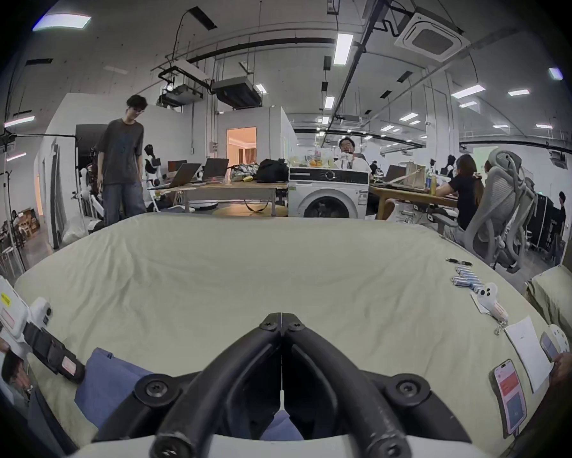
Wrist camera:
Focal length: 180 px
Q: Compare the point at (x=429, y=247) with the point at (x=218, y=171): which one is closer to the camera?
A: the point at (x=429, y=247)
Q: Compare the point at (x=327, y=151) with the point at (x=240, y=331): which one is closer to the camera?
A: the point at (x=240, y=331)
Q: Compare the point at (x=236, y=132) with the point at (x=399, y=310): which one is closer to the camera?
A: the point at (x=399, y=310)
